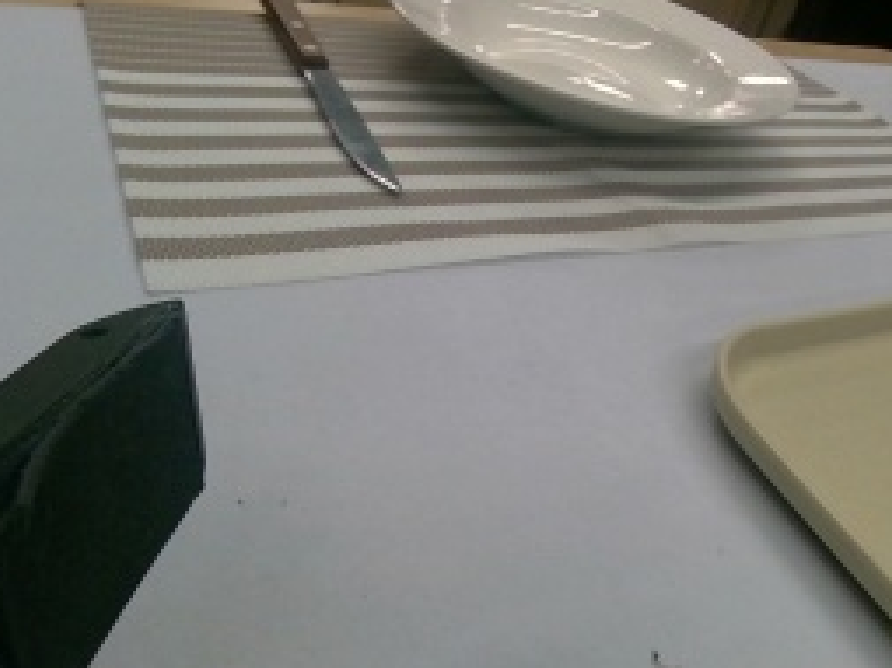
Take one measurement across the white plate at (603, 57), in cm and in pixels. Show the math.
Actual span: about 19.6 cm
Edges: (392, 3), (792, 103)
Span in pixels = sqrt((792 - 392)^2 + (103 - 3)^2) = 412 px
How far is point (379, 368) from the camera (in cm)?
20.7
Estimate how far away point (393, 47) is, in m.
0.404
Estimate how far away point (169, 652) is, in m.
0.137
